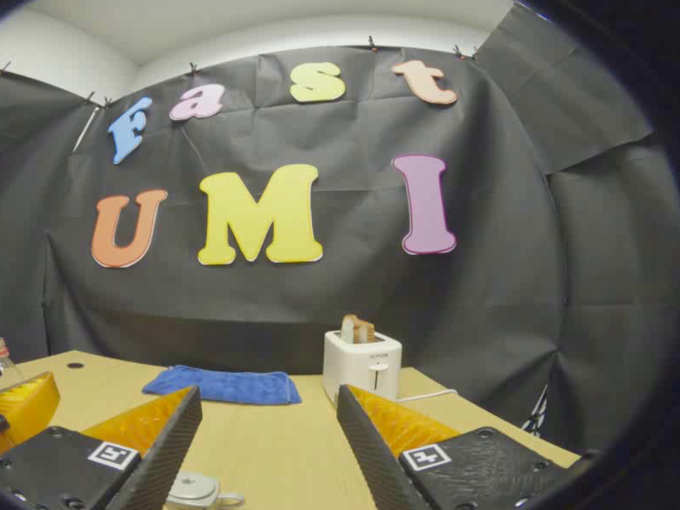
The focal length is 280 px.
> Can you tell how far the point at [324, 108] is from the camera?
Approximately 841 millimetres
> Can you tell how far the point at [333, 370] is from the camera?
Approximately 535 millimetres
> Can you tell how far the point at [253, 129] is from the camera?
Approximately 843 millimetres
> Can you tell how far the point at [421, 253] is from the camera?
Approximately 732 millimetres
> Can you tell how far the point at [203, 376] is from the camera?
Approximately 595 millimetres
